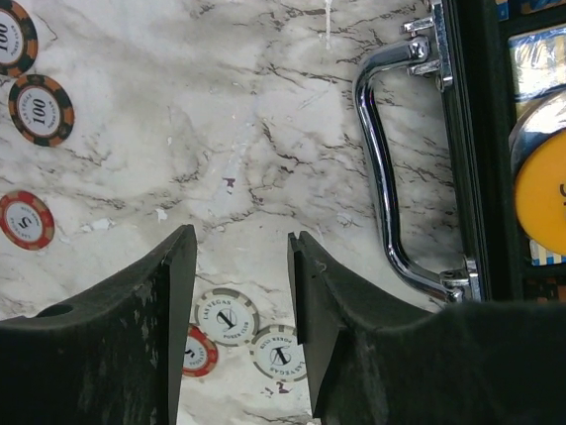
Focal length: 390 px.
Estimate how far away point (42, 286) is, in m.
0.261
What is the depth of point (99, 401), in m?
0.066
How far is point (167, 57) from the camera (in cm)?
19.1
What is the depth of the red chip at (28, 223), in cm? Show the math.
Physical size ≈ 4.0 cm
Opposite edges: (3, 197), (48, 243)
Apparent size = √((48 − 3)² + (243 − 197)²) = 64 px
Depth = focal length × physical size ÷ apparent size = 390 × 4.0 ÷ 64 = 24.4 cm
